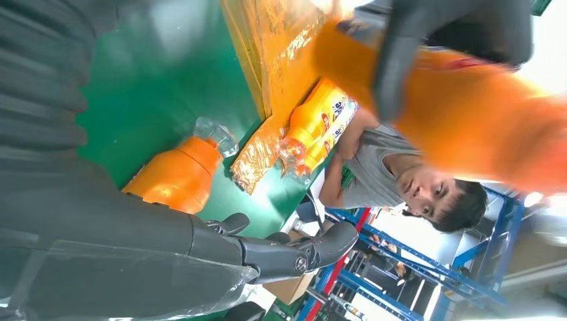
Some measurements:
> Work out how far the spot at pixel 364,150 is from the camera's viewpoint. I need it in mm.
Approximately 937 mm.
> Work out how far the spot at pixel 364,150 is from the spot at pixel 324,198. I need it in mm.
Best guess: 265 mm.
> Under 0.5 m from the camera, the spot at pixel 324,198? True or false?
false
